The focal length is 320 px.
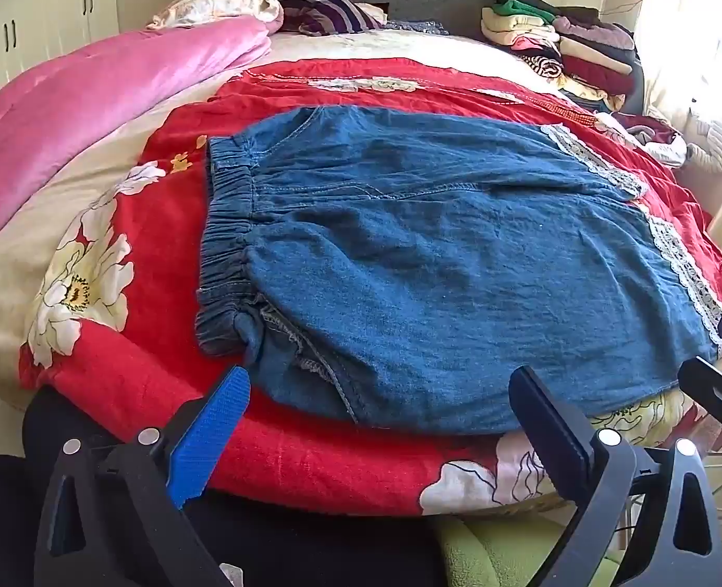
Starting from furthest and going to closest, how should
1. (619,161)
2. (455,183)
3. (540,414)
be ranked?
1. (619,161)
2. (455,183)
3. (540,414)

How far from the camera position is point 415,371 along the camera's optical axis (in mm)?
162

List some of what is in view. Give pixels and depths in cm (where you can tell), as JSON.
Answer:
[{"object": "denim pants", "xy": [436, 260], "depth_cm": 21.0}, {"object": "pink quilt", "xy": [97, 109]}]

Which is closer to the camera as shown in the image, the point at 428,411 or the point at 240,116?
the point at 428,411

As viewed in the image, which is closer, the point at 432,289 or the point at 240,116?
the point at 432,289

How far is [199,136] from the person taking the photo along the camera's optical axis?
31.4cm

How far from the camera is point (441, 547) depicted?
0.458 ft

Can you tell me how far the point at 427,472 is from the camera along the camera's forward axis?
0.152 metres

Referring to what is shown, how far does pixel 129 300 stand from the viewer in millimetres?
188

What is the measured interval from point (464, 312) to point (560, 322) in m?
0.073

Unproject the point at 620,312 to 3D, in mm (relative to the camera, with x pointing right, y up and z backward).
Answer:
(206, -18, -194)

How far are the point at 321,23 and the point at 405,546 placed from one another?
1687mm

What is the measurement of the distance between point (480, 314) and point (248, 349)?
0.139 metres

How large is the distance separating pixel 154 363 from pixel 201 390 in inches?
1.51

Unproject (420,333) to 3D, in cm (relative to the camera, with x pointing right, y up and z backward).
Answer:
(3.4, -2.3, -17.9)

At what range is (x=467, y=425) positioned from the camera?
15.6 cm

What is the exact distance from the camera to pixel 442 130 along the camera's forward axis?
0.332 m

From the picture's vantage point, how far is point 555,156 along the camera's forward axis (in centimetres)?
34.6
